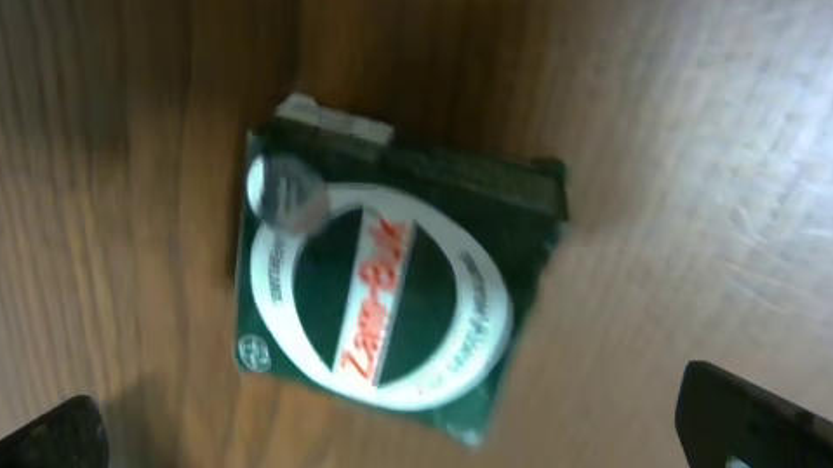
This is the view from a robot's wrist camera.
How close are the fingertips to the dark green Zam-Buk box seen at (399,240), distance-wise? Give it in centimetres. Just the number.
3.5

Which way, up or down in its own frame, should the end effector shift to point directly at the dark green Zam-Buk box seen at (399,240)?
up

